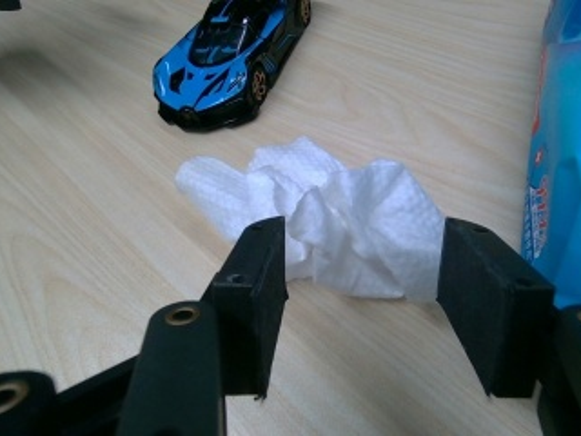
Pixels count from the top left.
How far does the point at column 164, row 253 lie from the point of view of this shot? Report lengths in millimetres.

Approx. 186 millimetres

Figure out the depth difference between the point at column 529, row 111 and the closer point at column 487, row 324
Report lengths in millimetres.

Approx. 117 millimetres

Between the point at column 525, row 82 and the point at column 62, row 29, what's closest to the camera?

The point at column 525, row 82

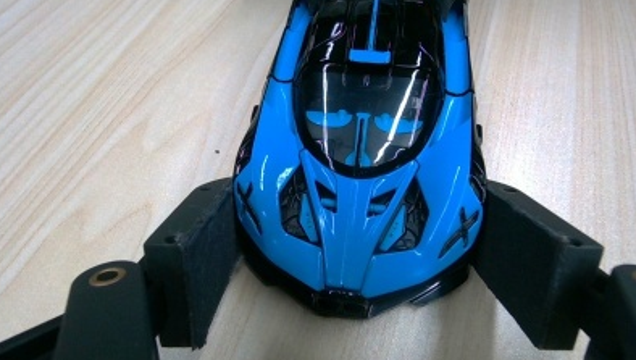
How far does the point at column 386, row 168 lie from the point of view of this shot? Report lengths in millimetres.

Approx. 81 millimetres

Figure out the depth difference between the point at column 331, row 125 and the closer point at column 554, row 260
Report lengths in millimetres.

Approx. 24 millimetres

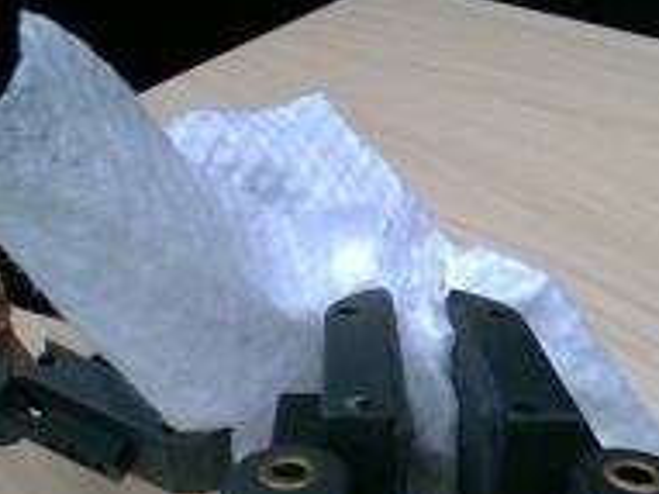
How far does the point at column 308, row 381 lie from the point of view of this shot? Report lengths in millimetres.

Approx. 97 millimetres

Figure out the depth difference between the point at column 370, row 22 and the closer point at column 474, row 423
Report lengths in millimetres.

Approx. 501 millimetres

